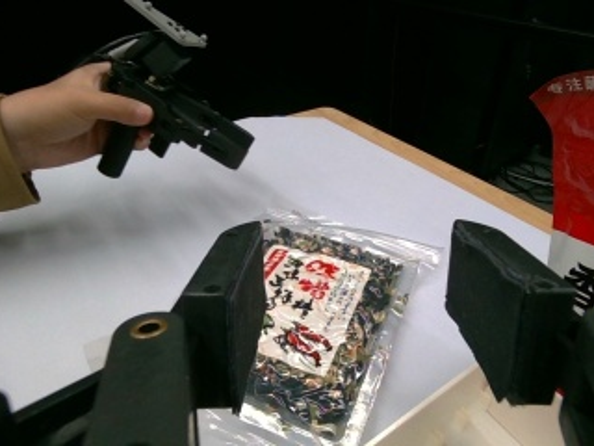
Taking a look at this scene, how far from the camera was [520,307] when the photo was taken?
68 mm

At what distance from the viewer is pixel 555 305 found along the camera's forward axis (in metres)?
0.066

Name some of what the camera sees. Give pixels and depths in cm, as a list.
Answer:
- packet (325, 326): 31.3 cm

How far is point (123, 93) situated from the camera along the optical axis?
357 mm

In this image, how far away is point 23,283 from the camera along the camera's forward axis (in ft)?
1.244

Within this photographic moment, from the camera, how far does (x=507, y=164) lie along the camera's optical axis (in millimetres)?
1881

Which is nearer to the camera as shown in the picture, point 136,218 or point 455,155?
point 136,218

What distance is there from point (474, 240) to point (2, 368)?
1.157 feet

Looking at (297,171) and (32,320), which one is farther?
(297,171)

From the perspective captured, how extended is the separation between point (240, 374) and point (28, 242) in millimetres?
437

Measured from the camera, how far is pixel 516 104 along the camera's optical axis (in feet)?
5.231

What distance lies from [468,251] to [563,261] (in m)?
0.199

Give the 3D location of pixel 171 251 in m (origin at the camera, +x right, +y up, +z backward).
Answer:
(-0.124, -0.029, -0.411)

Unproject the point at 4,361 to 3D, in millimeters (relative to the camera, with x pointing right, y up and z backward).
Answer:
(-217, -103, -313)

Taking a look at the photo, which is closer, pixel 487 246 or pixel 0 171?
pixel 487 246

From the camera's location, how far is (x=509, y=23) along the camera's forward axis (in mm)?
1058

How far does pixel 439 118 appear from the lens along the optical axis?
5.384 feet

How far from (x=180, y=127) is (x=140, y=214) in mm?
148
